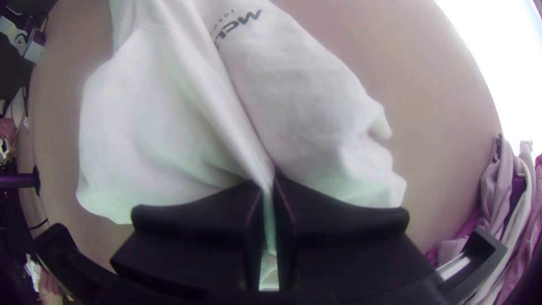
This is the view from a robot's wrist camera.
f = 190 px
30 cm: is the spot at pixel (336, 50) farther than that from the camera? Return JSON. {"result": false}
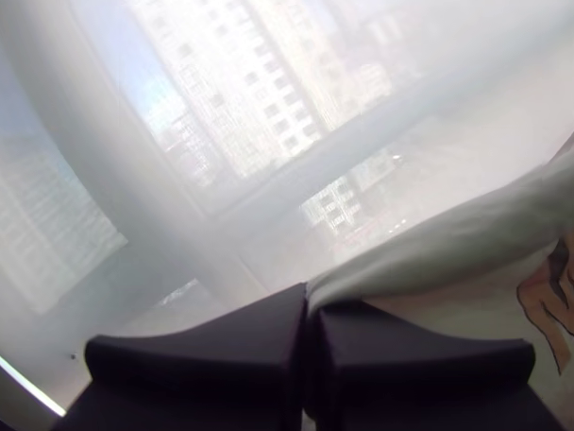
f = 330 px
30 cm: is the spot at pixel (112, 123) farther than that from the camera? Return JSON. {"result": true}
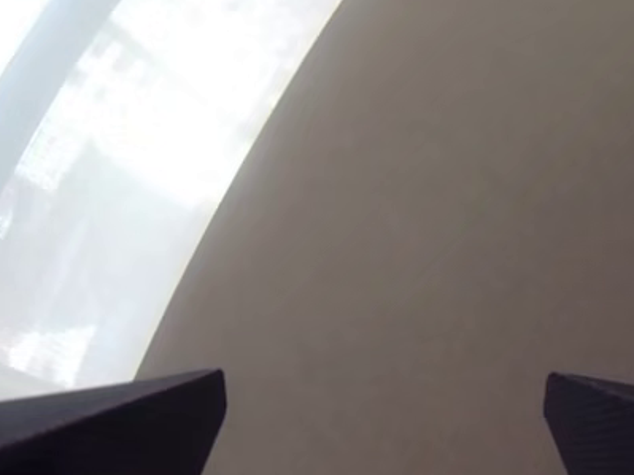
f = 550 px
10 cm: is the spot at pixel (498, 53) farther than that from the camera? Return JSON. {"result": true}
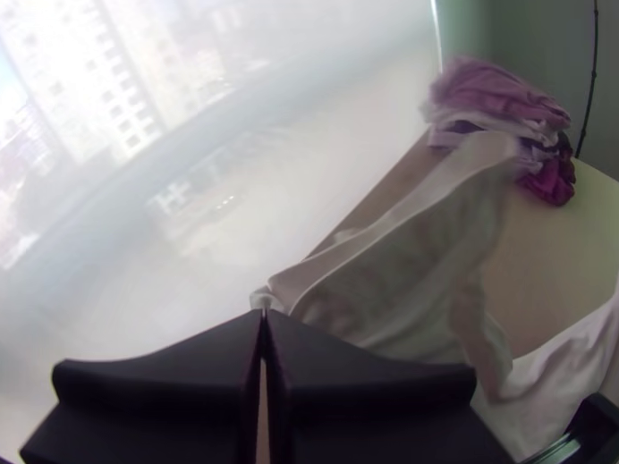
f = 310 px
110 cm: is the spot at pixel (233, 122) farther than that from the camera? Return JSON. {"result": false}
